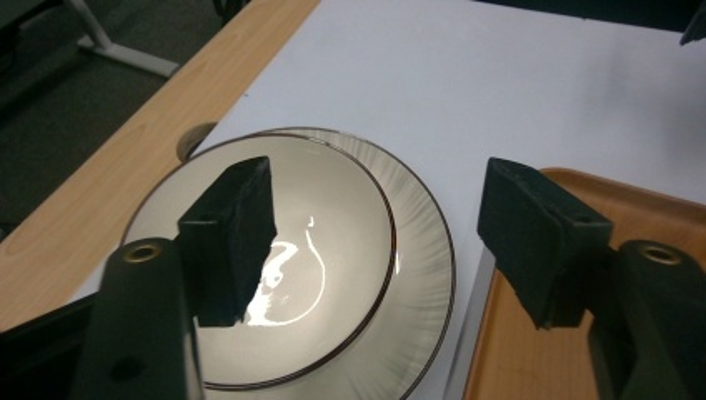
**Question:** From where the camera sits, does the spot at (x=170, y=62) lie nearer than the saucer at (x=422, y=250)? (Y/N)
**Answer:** N.

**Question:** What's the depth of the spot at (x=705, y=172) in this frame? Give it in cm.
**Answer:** Estimated at 24.3 cm.

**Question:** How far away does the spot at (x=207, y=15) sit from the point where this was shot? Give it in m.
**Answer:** 1.622 m, roughly.

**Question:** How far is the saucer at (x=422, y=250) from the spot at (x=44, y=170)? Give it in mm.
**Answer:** Around 1433 mm, point to point.

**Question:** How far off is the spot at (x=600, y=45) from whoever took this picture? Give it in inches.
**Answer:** It's 12.5 in away.

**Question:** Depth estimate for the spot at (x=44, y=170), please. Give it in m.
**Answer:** Maybe 1.171 m.

